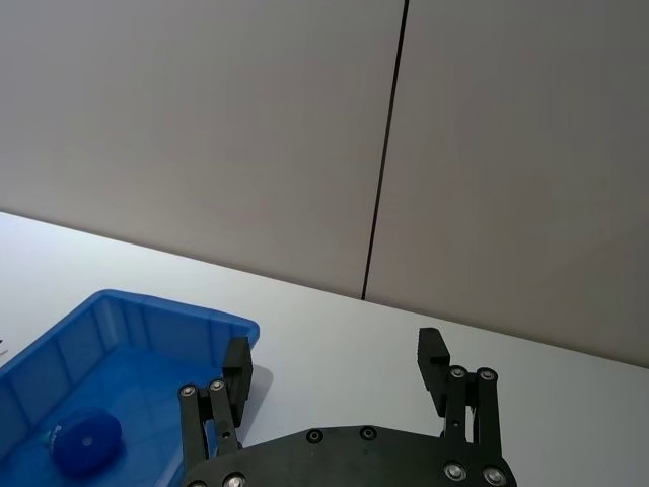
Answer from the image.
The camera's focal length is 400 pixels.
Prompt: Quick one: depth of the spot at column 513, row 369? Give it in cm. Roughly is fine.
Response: 45 cm.

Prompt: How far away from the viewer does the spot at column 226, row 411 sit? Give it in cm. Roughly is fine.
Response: 14 cm.

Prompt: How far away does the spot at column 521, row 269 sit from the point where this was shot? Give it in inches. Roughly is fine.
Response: 18 in.

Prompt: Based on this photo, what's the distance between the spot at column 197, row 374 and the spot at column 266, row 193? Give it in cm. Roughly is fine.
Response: 24 cm.

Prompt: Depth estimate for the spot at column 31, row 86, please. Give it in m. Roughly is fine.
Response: 0.55 m.

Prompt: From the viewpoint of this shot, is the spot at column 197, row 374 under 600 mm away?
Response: Yes.

